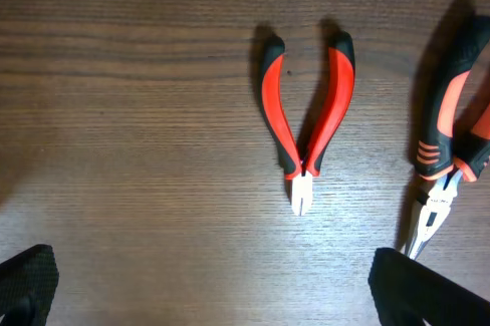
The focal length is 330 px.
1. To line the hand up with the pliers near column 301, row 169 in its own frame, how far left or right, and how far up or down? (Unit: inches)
2.1 right / 0.9 down
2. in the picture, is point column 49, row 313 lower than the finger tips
yes
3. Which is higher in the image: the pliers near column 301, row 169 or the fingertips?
the pliers near column 301, row 169
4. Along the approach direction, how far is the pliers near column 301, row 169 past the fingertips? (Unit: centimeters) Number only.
10.0
